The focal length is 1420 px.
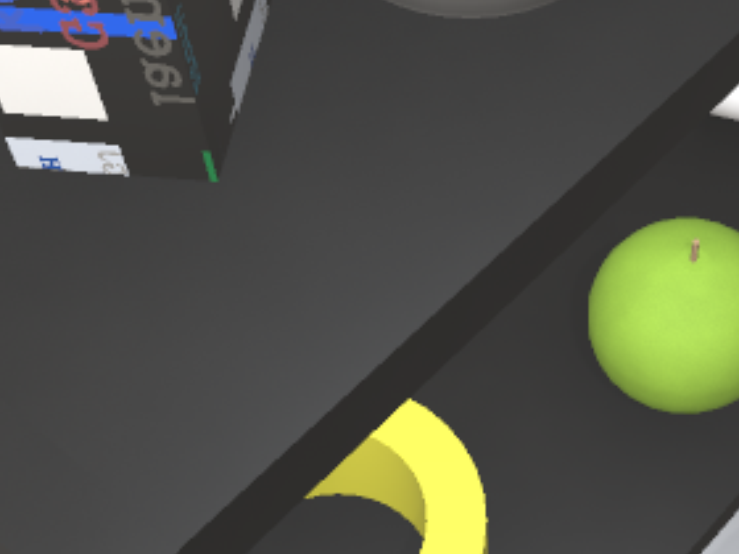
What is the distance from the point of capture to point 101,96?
0.261 meters

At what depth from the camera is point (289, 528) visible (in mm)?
528

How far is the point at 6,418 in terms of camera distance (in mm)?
246

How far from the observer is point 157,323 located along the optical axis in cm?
25.6

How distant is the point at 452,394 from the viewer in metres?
0.557
